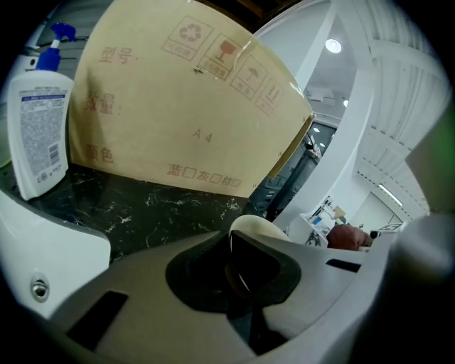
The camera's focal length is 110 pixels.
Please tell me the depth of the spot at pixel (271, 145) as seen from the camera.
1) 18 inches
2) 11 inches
2) 11 inches

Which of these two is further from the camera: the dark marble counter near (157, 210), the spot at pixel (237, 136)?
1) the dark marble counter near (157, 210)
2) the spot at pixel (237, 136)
2) the spot at pixel (237, 136)

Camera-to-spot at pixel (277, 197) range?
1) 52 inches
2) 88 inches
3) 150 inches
1) 52 inches

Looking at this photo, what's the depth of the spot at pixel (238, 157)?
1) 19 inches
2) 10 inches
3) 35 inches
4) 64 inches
2) 10 inches

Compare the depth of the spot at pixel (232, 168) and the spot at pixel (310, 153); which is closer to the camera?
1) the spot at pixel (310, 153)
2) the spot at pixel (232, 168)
2) the spot at pixel (232, 168)

